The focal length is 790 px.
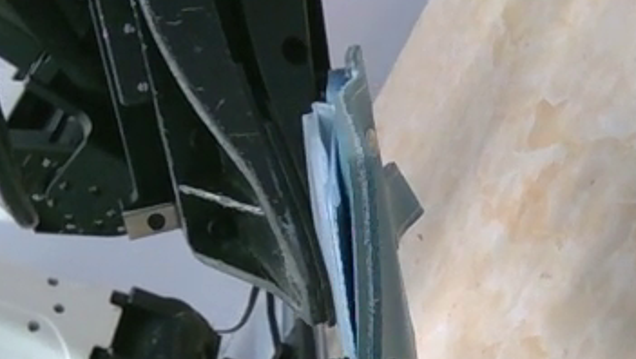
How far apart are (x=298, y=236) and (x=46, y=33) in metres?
0.165

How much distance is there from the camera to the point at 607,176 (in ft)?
1.053

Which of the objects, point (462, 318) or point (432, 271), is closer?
point (462, 318)

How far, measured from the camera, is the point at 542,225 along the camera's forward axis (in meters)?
0.355

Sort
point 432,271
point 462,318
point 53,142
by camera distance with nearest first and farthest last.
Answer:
point 53,142 → point 462,318 → point 432,271

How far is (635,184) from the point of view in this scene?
0.987 feet

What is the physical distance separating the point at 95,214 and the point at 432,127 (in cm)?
26.2

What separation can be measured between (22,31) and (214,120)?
0.433 feet

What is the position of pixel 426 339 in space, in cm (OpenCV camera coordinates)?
(6.0, 8.9, 42.4)

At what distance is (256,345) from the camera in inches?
30.52

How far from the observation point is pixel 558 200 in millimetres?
350

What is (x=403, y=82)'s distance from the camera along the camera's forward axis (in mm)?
664

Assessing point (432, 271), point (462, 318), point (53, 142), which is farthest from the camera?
point (432, 271)

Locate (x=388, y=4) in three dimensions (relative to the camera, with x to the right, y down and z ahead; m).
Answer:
(0.067, -0.159, 0.741)

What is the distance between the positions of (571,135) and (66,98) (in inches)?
8.86

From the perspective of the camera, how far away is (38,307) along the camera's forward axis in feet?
1.639

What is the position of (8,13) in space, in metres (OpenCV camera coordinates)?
(-0.114, -0.061, 0.311)

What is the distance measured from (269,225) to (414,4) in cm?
55.4

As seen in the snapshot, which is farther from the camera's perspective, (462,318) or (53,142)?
(462,318)

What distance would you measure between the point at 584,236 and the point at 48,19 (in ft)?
0.748

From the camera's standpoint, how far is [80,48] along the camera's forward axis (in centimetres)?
32.3

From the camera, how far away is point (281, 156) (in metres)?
0.219
